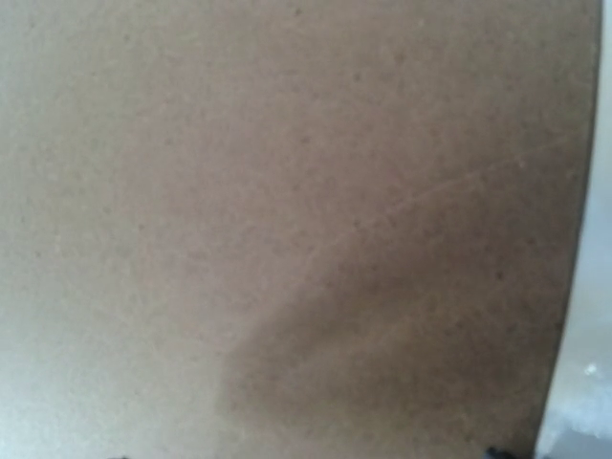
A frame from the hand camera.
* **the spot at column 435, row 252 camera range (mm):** 92
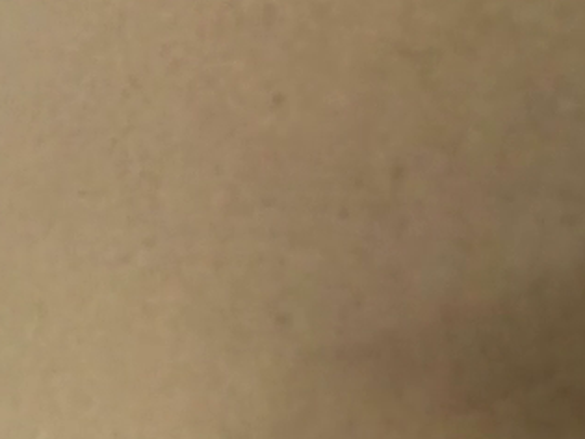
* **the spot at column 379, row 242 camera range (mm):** 102
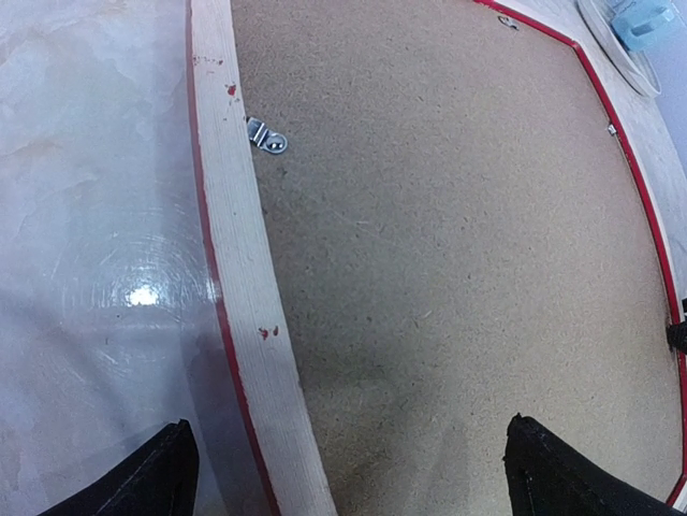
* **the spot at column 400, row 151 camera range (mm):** 143
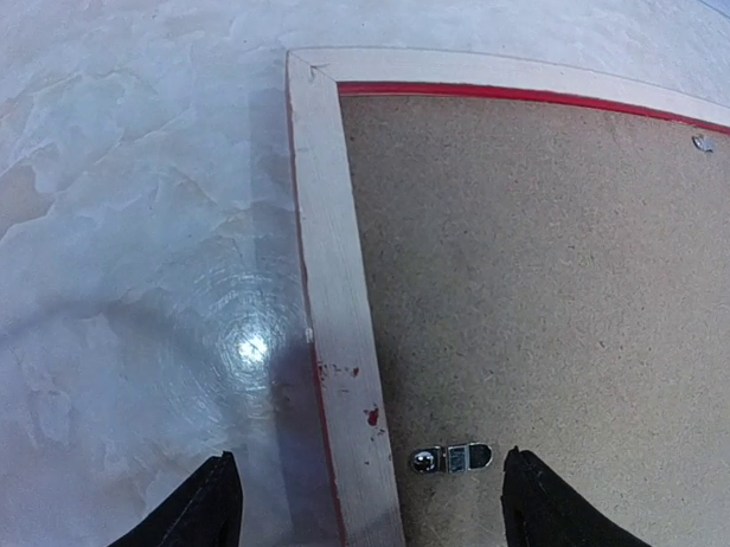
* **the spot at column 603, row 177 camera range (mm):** 142
